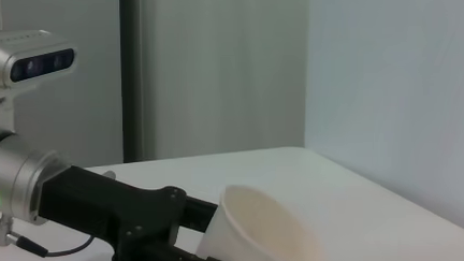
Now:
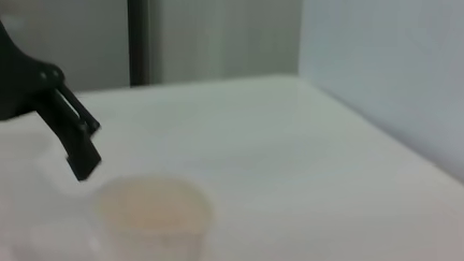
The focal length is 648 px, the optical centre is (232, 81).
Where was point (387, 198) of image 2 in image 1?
[401, 242]
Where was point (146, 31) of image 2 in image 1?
[140, 126]
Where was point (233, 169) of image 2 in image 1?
hidden
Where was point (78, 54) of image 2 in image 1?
[74, 149]
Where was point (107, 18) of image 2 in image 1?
[103, 114]
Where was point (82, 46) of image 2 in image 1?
[78, 142]
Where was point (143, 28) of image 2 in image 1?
[137, 123]
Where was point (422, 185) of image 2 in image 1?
[431, 232]
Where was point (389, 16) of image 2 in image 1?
[388, 85]
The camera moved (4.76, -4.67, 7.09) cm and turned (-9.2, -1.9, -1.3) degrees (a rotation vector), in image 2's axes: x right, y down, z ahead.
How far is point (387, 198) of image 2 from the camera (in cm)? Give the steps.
In image 1: (401, 242)
Lens distortion: small
With the camera's turn undone = (401, 242) rotated by (9.2, 1.9, 1.3) degrees = (417, 140)
Parallax in y = 140 - 198 = -58 px
Pixels from centre = 140 - 81 = 59 px
Depth = (focal length * move down - pixels from centre * move ahead) / parallax = (648 * (-4.67) - 59 * 7.09) / (-58) = (-3026.16 - 418.31) / (-58) = -3444.47 / (-58) = 59.4 cm
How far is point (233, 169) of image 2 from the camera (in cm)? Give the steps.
In image 1: hidden, so can't triangulate
Depth by eye ≈ 62.3 cm
